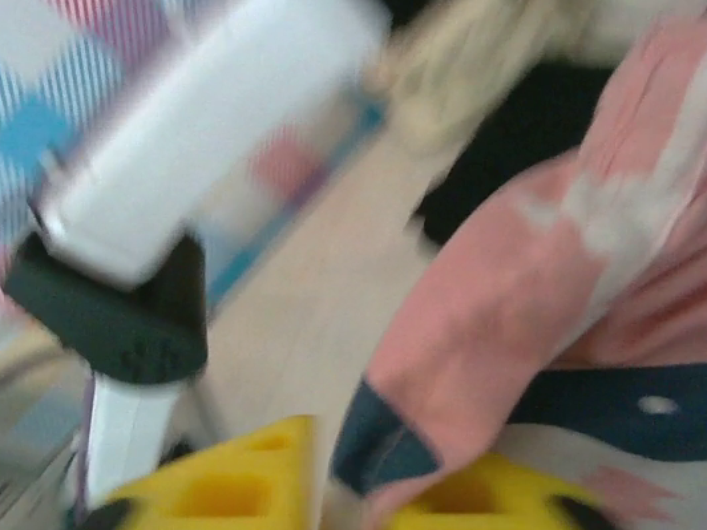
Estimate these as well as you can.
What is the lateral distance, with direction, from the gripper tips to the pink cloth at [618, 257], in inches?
Right: 1.4 in
